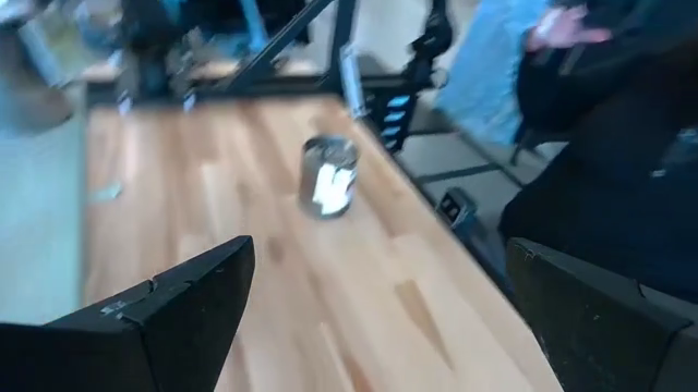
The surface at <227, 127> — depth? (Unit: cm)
65 cm

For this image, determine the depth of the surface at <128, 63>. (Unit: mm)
661 mm

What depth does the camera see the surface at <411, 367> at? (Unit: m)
0.37 m

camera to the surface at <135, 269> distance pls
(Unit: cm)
40 cm

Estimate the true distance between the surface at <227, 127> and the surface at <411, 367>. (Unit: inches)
20 in

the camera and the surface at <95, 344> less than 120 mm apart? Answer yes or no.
Yes

